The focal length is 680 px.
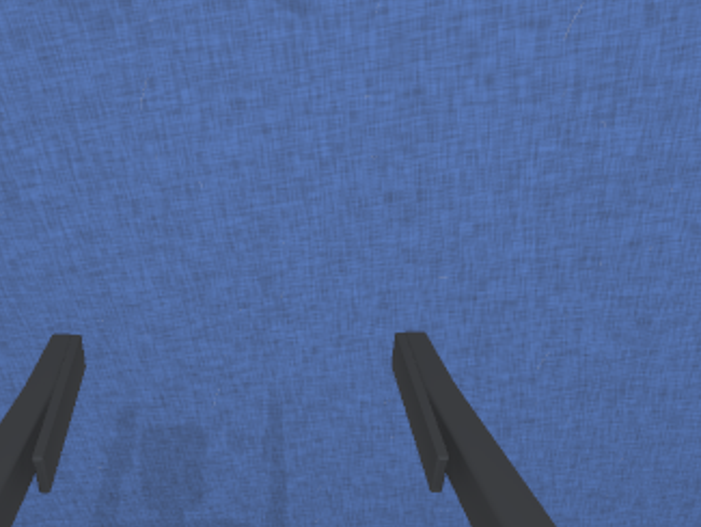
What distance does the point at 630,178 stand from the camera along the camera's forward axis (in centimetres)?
35.3

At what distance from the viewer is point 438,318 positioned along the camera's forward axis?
1.257 ft

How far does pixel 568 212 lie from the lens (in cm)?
35.9

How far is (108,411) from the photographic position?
390 mm

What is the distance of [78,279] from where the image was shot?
34.0cm

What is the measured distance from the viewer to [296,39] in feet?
0.965

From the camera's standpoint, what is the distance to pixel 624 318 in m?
0.399

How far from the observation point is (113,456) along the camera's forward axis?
41.0cm

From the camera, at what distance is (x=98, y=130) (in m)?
0.300

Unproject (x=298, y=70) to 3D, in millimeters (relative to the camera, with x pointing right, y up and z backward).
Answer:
(-24, 85, -301)
